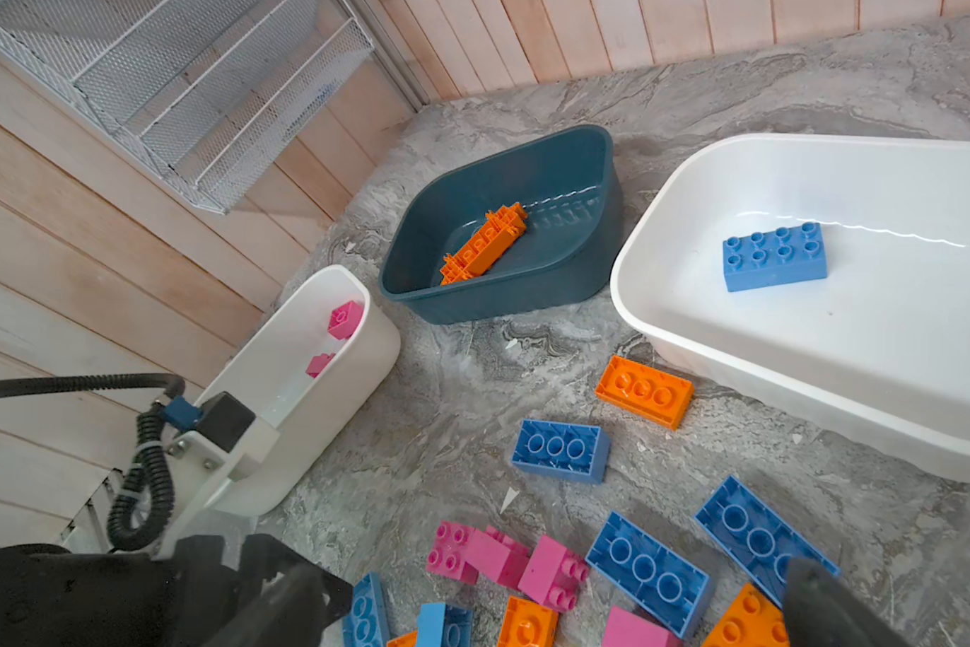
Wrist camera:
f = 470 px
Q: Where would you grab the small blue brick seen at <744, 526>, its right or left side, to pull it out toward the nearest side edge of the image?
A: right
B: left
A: A: right
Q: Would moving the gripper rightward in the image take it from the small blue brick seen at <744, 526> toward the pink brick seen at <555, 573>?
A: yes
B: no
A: B: no
